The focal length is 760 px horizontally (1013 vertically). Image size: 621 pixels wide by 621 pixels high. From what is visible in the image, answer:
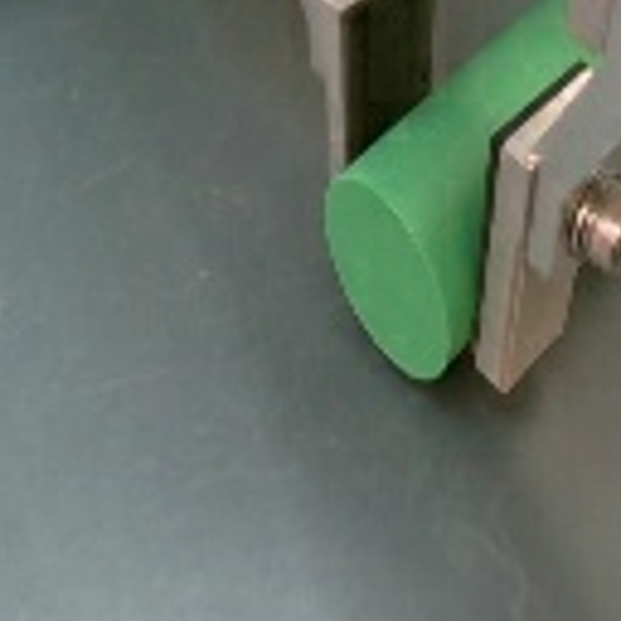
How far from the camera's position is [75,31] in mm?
213

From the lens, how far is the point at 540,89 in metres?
0.144

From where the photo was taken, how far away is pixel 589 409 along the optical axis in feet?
0.476

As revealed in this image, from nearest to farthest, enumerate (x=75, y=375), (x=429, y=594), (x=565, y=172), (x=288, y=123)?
(x=565, y=172), (x=429, y=594), (x=75, y=375), (x=288, y=123)

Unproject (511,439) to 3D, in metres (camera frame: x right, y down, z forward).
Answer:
(0.039, 0.019, 0.144)

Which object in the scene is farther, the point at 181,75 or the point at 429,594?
the point at 181,75

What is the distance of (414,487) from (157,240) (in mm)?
73

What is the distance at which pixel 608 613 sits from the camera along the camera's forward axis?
12.5 cm

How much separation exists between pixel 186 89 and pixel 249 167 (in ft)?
0.090

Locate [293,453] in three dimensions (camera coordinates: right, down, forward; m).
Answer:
(-0.003, 0.021, 0.147)

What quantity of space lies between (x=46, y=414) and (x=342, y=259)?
2.49 inches

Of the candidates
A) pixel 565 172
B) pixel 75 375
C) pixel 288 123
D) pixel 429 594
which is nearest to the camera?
pixel 565 172

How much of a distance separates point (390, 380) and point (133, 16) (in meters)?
0.112

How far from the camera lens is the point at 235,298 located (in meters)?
0.166

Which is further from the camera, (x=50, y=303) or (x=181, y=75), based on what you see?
(x=181, y=75)

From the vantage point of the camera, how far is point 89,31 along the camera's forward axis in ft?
0.698

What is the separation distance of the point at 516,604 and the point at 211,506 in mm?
58

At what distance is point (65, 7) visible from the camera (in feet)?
0.719

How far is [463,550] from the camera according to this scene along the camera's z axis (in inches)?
5.26

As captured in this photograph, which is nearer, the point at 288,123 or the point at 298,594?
the point at 298,594

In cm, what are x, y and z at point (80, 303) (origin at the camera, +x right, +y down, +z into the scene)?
(-4.9, -0.1, 16.9)

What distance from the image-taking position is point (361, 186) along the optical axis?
13.5 centimetres

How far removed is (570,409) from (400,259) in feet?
0.139
